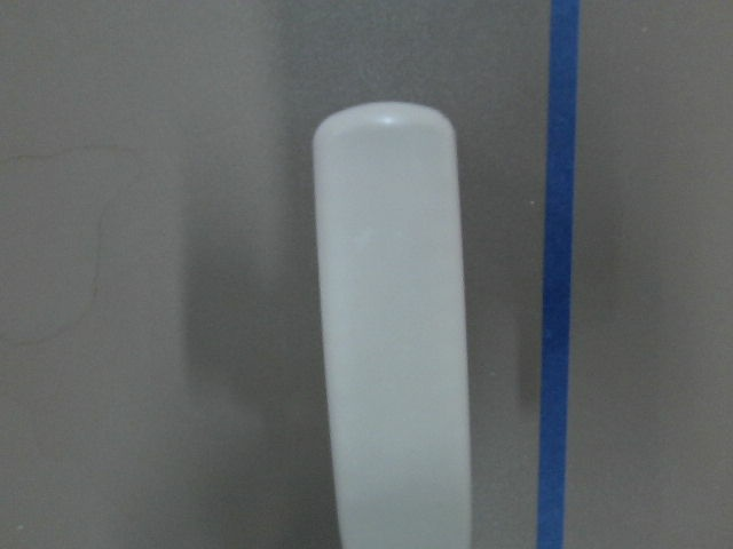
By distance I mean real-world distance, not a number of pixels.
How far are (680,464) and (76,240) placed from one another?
0.780ft

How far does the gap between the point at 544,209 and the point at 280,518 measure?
15.1 cm

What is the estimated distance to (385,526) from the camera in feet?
0.492

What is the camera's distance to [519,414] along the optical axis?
7.68 inches

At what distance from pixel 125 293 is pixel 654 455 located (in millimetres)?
204

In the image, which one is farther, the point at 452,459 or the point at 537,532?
the point at 537,532

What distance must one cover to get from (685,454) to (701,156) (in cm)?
10.9

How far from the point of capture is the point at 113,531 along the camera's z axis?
20.4 cm

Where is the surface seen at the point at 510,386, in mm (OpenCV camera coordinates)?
(52, 42, 194)

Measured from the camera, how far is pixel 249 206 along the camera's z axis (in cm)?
19.1

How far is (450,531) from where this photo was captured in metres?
0.150

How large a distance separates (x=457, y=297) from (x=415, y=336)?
0.62 inches

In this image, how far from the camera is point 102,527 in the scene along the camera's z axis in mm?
204

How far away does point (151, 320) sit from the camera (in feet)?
0.643

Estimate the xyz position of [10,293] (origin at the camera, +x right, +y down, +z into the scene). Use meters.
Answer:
(-0.133, 0.008, 0.197)

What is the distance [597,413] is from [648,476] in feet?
0.102

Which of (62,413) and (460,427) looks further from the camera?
(62,413)

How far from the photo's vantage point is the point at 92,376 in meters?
0.199

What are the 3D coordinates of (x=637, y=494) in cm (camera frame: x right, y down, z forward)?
(10.0, 8.3, 19.7)

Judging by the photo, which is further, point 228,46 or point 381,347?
point 228,46

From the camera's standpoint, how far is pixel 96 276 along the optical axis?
195 mm
